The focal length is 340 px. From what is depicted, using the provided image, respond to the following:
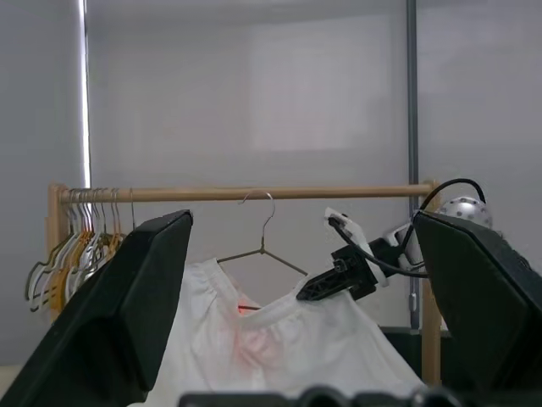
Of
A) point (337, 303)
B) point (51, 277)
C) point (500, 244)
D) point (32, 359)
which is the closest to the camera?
point (32, 359)

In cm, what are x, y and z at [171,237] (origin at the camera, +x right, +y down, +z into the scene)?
(-2.5, 0.8, 8.5)

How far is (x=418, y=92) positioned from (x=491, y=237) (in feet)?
3.602

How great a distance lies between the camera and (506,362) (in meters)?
0.065

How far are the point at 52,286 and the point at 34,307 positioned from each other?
39 mm

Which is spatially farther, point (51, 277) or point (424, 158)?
point (424, 158)

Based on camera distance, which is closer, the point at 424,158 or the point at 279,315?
the point at 279,315

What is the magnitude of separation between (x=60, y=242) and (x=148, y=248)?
703mm

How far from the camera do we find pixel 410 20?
39.96 inches

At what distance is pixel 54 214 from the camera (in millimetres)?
656

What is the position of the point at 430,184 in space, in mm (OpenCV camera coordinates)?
(290, -38, 606)

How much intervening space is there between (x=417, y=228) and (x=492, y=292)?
4.0 cm

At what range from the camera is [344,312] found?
40.6 cm

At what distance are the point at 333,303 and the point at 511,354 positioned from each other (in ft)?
1.169

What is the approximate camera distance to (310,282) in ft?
1.340

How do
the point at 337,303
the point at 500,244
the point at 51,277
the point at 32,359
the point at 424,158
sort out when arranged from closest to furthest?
the point at 32,359, the point at 500,244, the point at 337,303, the point at 51,277, the point at 424,158

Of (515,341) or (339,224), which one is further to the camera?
(339,224)

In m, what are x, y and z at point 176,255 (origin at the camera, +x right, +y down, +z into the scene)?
(-0.025, 0.013, 0.088)

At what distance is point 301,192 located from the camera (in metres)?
0.670

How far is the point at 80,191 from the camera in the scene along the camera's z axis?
2.209 ft

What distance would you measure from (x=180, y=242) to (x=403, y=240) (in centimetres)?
36.3

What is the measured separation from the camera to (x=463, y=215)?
1.187 ft

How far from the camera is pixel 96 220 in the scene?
0.691 meters
